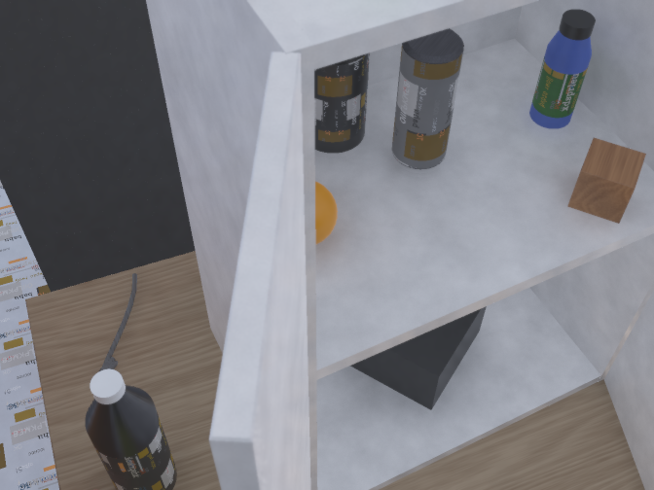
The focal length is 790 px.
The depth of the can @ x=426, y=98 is 69.1 cm.
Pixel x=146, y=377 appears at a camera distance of 98.8 cm.
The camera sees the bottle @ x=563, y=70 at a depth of 74.6 cm.
